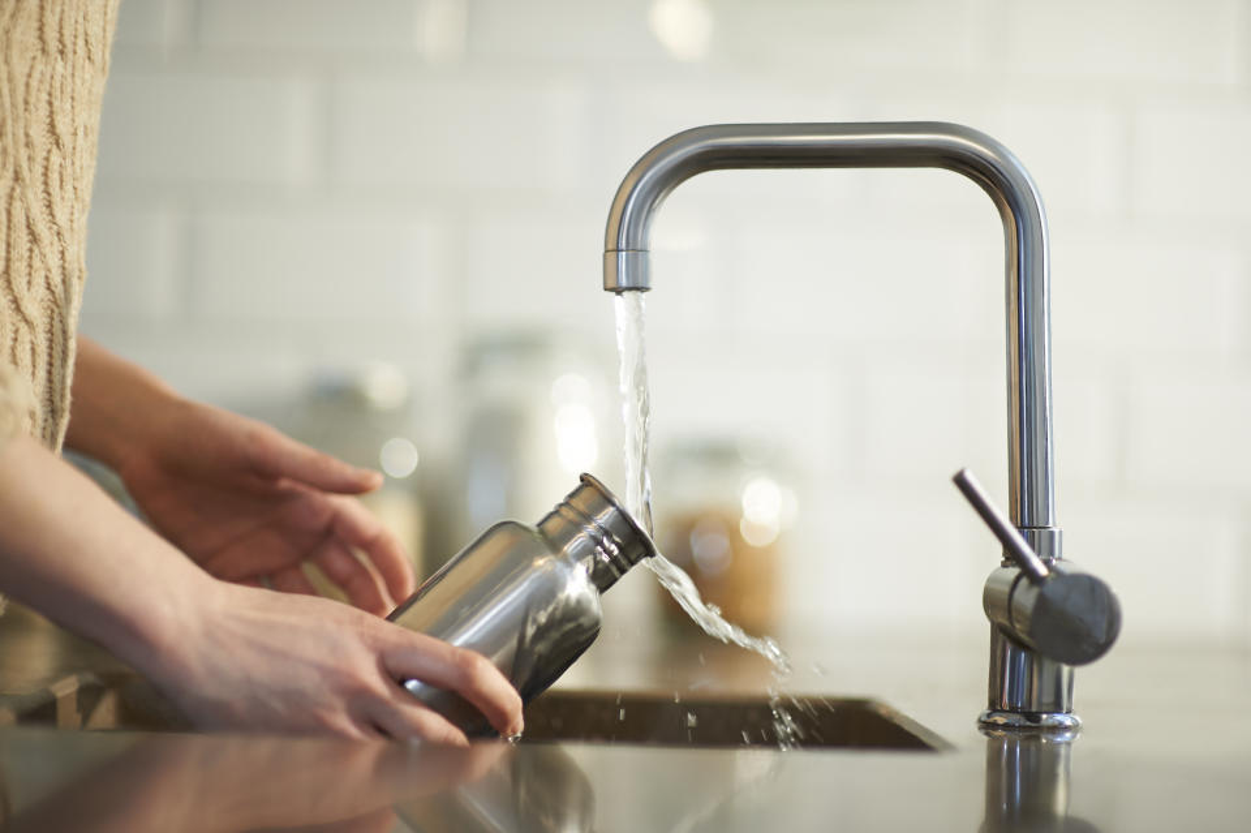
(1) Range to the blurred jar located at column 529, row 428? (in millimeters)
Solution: 1517 millimeters
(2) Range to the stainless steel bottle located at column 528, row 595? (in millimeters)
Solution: 938 millimeters
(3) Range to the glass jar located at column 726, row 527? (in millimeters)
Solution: 1512 millimeters
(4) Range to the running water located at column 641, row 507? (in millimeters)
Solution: 1006 millimeters
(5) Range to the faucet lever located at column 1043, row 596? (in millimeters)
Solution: 893 millimeters
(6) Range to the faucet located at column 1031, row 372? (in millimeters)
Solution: 976 millimeters
